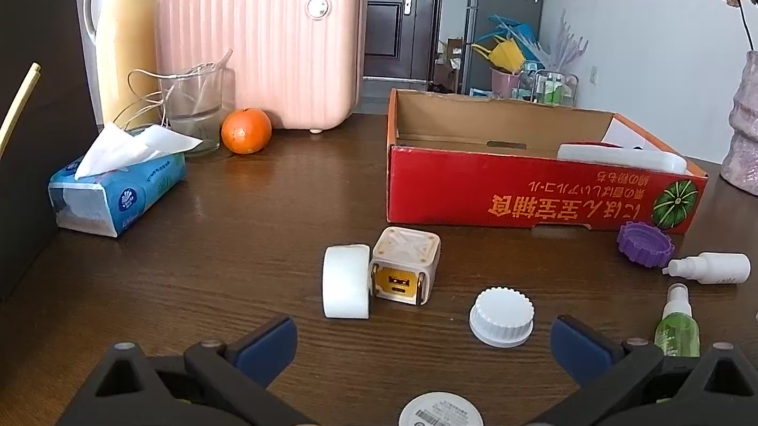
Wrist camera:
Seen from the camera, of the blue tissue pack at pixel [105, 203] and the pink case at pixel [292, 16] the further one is the pink case.
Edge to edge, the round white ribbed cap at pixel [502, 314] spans 1.5 inches.
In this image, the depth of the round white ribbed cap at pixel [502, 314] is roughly 9.2 inches.
